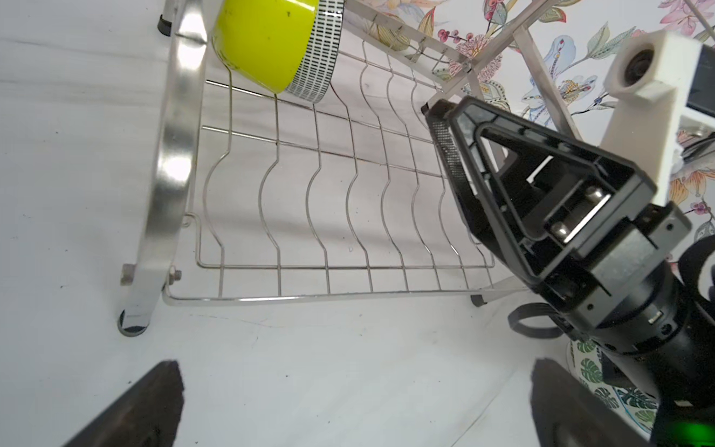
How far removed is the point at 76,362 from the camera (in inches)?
8.01

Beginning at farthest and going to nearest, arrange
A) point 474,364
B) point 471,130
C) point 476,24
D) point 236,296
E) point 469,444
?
point 476,24 → point 474,364 → point 469,444 → point 236,296 → point 471,130

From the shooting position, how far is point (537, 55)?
0.34m

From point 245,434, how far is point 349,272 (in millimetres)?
130

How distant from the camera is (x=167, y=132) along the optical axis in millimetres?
120

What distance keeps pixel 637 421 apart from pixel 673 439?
25.1cm

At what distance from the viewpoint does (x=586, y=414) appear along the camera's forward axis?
3.10 inches

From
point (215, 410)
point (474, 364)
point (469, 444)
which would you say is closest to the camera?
point (215, 410)

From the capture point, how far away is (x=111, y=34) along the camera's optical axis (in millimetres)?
272

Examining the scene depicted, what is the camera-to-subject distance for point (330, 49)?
21.8cm

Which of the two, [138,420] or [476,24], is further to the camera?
[476,24]

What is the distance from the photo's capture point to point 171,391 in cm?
9.6

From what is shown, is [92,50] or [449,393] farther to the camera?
[449,393]

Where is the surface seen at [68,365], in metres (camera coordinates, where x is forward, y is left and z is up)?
(0.201, 0.152, -0.068)

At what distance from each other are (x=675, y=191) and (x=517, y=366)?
591mm

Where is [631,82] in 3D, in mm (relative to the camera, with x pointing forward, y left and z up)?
(190, -149, 72)

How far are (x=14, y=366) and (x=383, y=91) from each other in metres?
0.39

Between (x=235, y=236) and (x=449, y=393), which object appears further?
(x=449, y=393)

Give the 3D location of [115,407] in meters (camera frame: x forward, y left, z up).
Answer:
(0.080, 0.050, -0.035)

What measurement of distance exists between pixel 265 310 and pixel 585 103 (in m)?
0.65

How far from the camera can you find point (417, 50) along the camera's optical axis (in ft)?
1.73

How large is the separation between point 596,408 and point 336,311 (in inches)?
9.08

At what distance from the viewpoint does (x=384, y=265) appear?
34.1 cm
